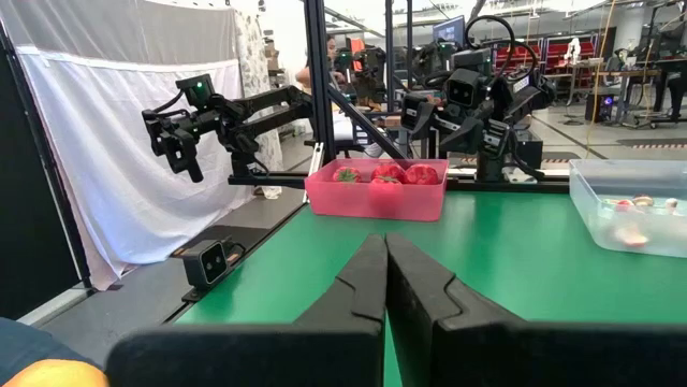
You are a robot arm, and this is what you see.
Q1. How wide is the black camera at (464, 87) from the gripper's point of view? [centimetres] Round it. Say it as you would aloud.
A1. Six centimetres

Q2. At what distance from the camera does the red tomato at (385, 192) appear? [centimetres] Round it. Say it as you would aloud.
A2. Sixty-one centimetres

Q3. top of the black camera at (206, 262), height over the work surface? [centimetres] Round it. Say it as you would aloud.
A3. Five centimetres

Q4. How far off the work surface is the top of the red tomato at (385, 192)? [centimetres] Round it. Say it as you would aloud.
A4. Seven centimetres

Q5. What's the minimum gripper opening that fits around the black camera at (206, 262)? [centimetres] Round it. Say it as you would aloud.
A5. Six centimetres

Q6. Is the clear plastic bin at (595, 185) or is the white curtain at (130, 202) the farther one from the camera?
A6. The white curtain

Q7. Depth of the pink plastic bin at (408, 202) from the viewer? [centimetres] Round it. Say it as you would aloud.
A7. Sixty-one centimetres

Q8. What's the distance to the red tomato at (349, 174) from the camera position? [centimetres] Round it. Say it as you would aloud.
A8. Seventy centimetres

